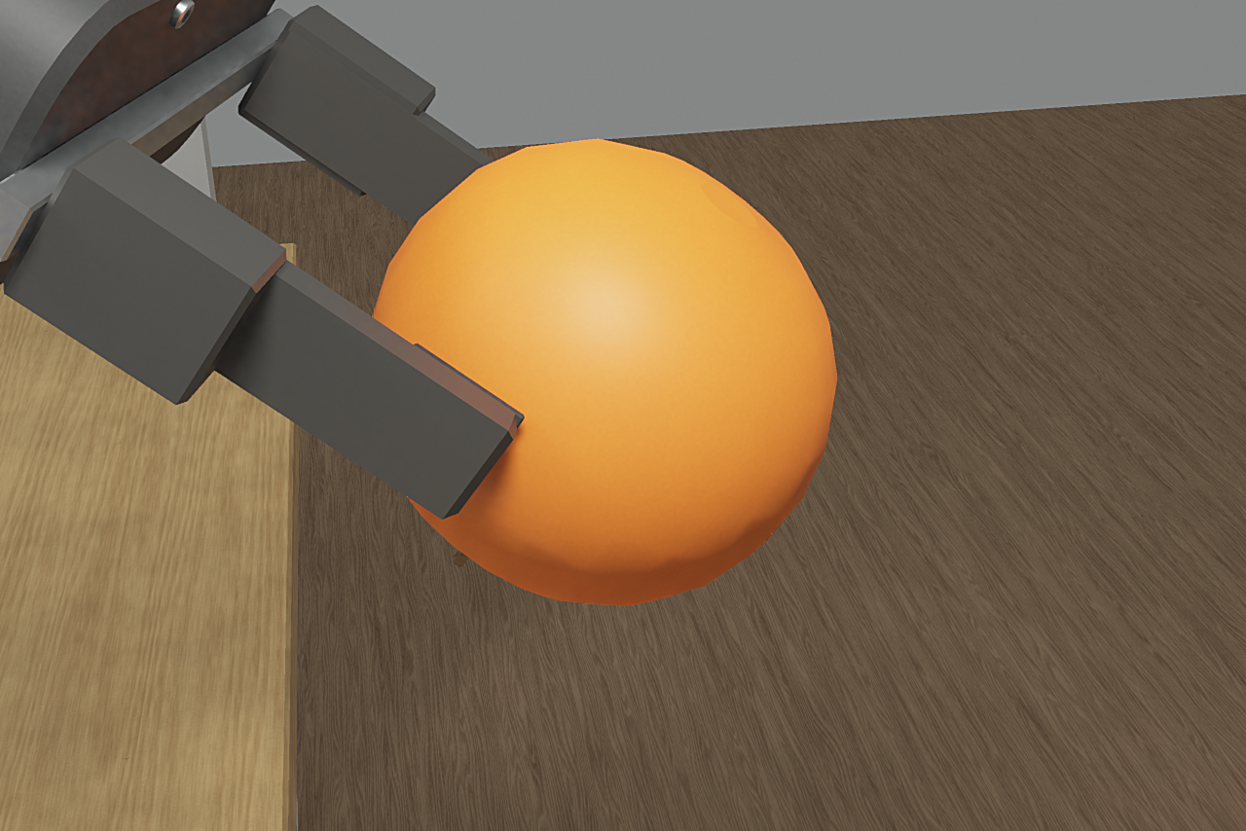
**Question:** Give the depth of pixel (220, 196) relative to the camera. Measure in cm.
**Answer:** roughly 410 cm

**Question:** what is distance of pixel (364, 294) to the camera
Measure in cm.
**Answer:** roughly 352 cm

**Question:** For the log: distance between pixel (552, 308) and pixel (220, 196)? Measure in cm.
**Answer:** roughly 400 cm

